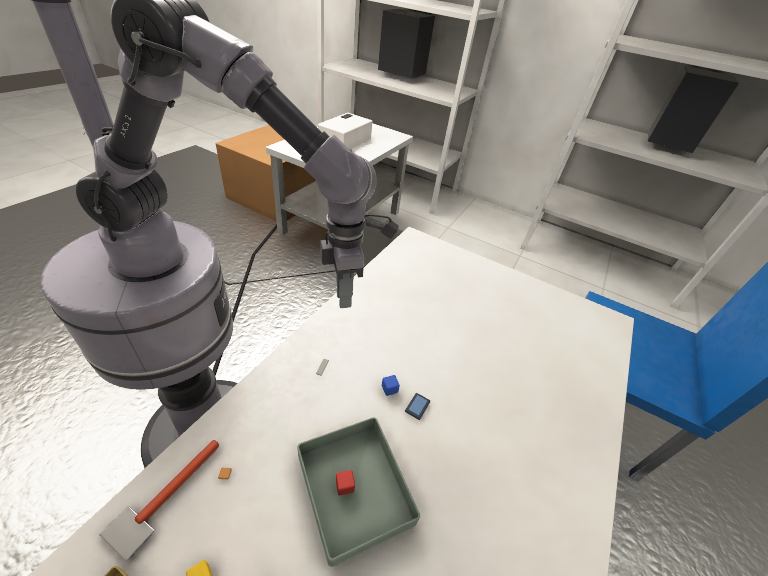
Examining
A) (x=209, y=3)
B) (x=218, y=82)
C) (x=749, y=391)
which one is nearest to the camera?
(x=218, y=82)

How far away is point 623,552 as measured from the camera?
4.681ft

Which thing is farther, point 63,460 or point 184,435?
point 63,460

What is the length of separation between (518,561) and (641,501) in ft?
4.108

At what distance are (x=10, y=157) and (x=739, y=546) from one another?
521.0 cm

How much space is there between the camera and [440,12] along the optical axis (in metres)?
2.354

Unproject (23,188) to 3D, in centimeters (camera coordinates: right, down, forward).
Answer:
(-267.9, -73.9, 280.6)

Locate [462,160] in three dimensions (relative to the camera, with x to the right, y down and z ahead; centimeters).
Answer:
(68.6, -111.4, 329.9)

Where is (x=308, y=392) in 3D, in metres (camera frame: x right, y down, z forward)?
(-0.185, 0.256, 0.925)

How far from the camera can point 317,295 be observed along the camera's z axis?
2279 mm

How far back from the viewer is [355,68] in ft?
9.986

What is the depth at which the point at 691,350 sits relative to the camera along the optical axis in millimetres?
1605

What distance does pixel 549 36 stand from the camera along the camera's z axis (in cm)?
256.9

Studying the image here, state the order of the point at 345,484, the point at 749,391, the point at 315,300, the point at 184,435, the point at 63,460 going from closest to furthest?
the point at 345,484 < the point at 184,435 < the point at 749,391 < the point at 63,460 < the point at 315,300

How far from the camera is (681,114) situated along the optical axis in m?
2.174

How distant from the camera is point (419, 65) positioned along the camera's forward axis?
2.868 meters

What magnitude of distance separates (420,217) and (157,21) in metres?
2.700

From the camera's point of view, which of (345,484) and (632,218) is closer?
(345,484)

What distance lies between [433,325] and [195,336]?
642 millimetres

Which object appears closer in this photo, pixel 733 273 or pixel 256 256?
pixel 256 256

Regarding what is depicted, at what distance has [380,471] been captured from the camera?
799 mm

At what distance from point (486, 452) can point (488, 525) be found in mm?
150

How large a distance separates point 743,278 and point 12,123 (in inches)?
251.11
